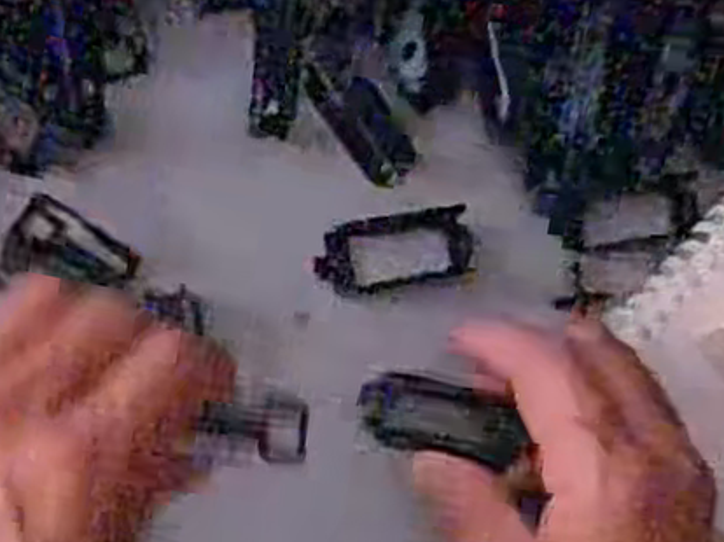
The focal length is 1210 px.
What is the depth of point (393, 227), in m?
0.39
